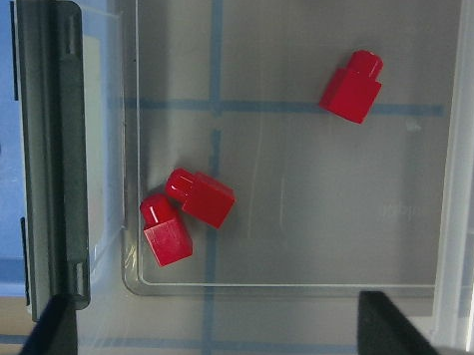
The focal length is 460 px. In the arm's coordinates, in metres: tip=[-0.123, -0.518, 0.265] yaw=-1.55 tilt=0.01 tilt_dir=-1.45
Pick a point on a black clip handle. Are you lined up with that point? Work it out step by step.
Black clip handle: pixel (53, 145)
Where the gripper would land: (192, 171)
Offset right in the image ≈ -0.078 m
Offset up in the image ≈ 0.045 m
Image right, in the arm's axes = (cos(yaw), sin(yaw)) = (cos(-1.55), sin(-1.55)) = (0.021, -1.000)
Image up, in the arm's axes = (-sin(yaw), cos(yaw)) = (1.000, 0.021)
Move = offset right × image right + offset up × image up = -0.078 × (0.021, -1.000) + 0.045 × (1.000, 0.021) = (0.043, 0.079) m
Target = tip + move = (-0.123, -0.518) + (0.043, 0.079) = (-0.080, -0.439) m
Distance to move = √(0.043² + 0.079²) = 0.090 m
Lined up (within 0.02 m)? 0.090 ≥ 0.02, so no
